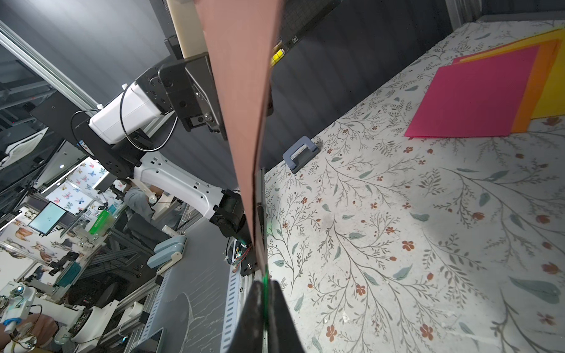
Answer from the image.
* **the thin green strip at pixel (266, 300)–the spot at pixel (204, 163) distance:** 31.4 inches.
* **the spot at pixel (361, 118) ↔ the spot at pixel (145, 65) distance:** 26.1 inches.
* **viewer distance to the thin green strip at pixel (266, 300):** 3.1 inches.
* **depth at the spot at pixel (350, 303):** 13.0 inches.
